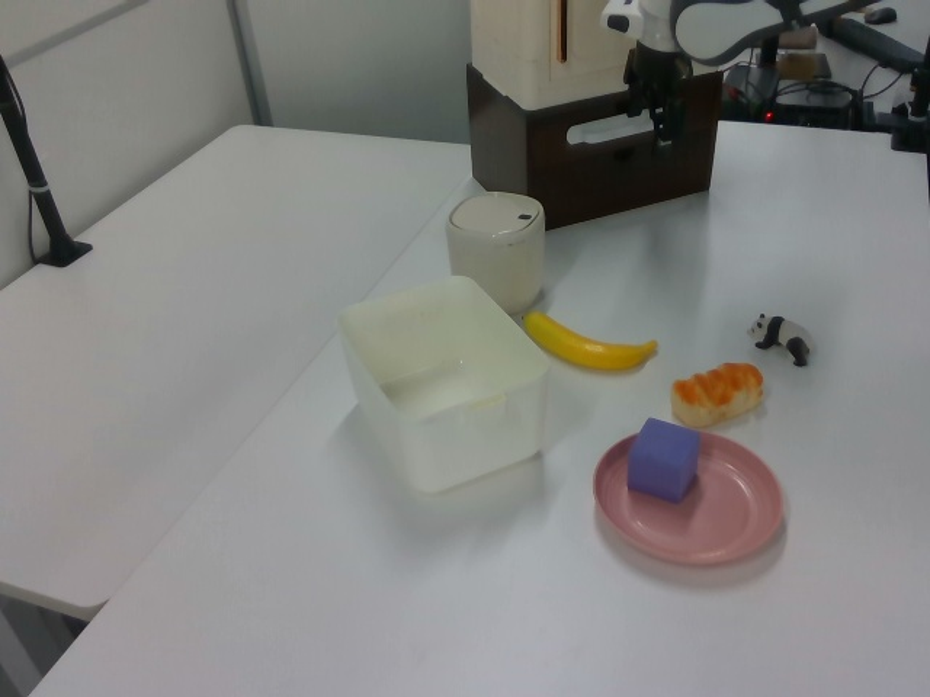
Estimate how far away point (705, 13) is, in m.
1.002
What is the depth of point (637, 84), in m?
1.282
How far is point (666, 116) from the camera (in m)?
1.225
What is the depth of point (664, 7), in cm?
112.2
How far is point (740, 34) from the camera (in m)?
1.000
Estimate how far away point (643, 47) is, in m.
1.195
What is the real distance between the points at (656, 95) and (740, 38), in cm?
24.3
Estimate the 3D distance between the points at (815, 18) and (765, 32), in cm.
5.5
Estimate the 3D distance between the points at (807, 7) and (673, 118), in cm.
29.3
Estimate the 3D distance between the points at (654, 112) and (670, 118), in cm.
3.7
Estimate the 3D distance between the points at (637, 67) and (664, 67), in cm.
4.3
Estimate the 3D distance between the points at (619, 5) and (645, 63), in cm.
8.3
